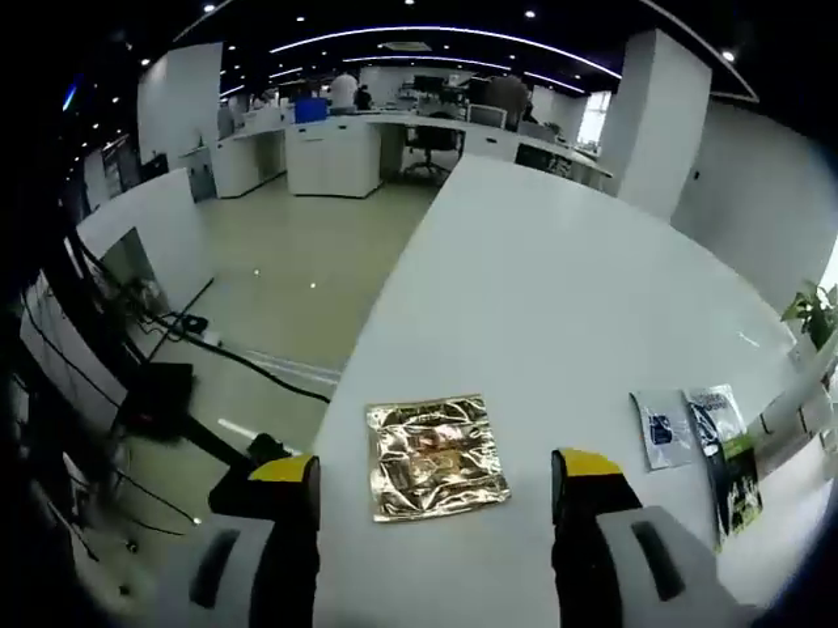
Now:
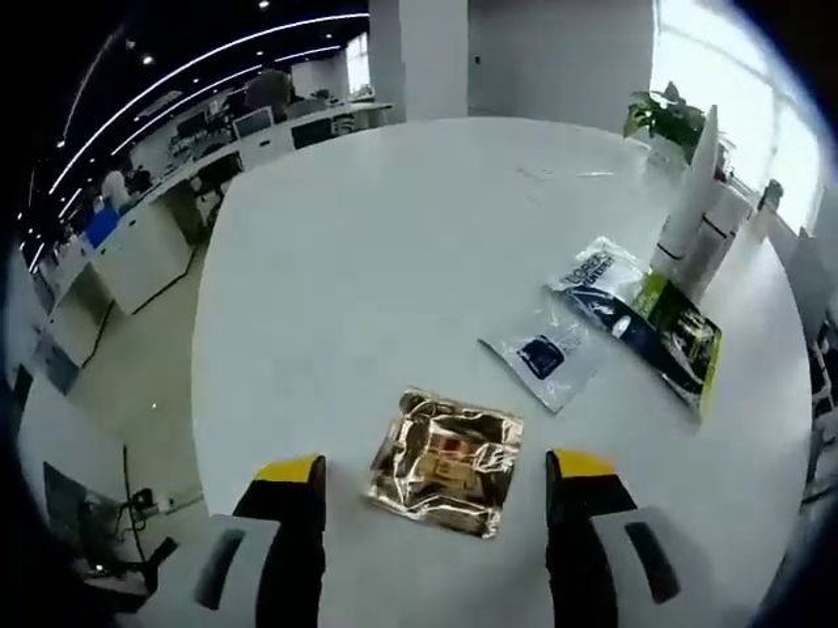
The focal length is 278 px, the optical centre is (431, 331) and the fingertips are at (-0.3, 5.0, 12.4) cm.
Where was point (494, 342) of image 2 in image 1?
[640, 400]
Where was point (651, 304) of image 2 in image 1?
[734, 452]
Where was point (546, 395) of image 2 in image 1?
[653, 456]
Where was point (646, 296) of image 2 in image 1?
[733, 444]
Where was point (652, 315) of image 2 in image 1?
[730, 460]
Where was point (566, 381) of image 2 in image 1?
[666, 457]
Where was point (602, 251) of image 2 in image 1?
[723, 395]
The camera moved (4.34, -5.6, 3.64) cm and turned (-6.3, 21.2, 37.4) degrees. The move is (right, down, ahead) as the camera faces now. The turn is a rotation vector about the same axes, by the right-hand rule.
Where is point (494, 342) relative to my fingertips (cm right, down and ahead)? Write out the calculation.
In image 1: (640, 400)
Lens distortion: too large to triangulate
Depth by eye ≈ 16.1 cm
Right of the camera = (x - centre x) * depth / focal length = (494 - 431) * 16.1 / 278 = 3.6 cm
Down from the camera = (y - centre y) * depth / focal length = (342 - 331) * 16.1 / 278 = 0.6 cm
From the fingertips = (right, down, depth) - fingertips = (3.6, 0.6, 16.1) - (-0.3, 5.0, 12.4) = (3.9, -4.4, 3.7) cm
If I closed now, would that point be between the fingertips? no
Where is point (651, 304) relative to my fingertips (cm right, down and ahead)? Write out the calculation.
In image 1: (734, 452)
Lens distortion: too large to triangulate
Depth by eye ≈ 16.8 cm
Right of the camera ≈ 17.5 cm
Down from the camera ≈ -2.2 cm
From the fingertips = (right, down, depth) - fingertips = (17.5, -2.2, 16.8) - (-0.3, 5.0, 12.4) = (17.8, -7.2, 4.4) cm
If I closed now, would that point be between the fingertips? no
